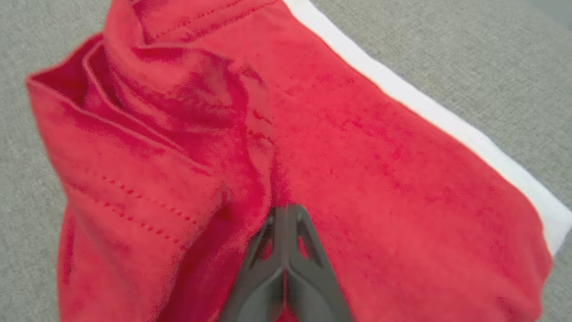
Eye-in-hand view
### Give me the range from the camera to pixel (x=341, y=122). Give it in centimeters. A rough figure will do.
14

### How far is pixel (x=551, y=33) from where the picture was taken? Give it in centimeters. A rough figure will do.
24

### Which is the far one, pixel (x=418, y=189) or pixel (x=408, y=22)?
pixel (x=408, y=22)

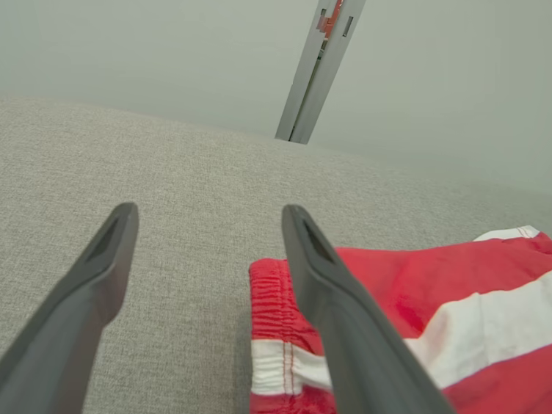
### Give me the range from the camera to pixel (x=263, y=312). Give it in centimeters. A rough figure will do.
16

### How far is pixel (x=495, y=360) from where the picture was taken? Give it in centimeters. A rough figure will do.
22

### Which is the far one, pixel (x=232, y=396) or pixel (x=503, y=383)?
pixel (x=503, y=383)

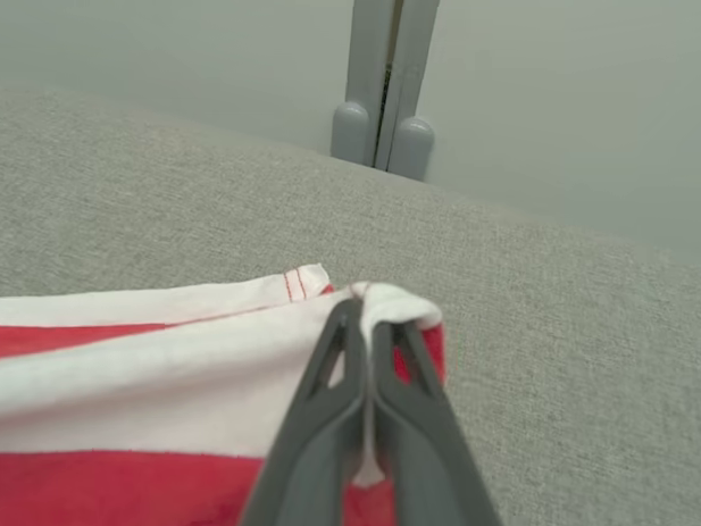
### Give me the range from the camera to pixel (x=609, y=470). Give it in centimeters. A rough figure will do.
19

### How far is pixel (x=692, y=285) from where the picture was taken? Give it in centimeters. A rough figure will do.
26

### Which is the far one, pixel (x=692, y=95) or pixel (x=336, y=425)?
pixel (x=692, y=95)

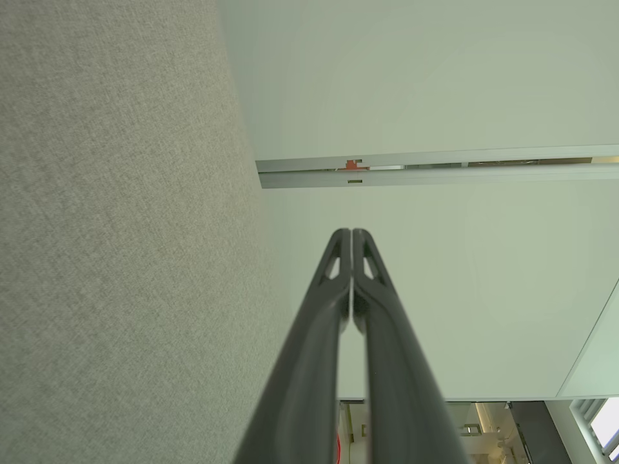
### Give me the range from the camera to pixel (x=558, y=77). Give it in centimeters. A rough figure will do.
53

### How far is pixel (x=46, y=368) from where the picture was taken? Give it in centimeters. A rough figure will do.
15

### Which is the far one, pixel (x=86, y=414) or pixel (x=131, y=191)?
pixel (x=131, y=191)

